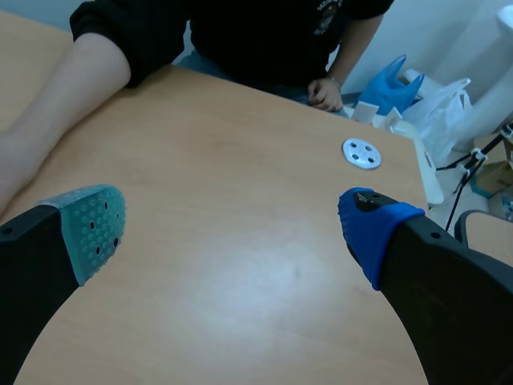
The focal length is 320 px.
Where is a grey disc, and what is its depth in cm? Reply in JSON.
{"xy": [361, 152], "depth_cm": 55.7}
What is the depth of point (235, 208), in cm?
42.6
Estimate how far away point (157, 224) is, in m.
0.39
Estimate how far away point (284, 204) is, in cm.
45.0
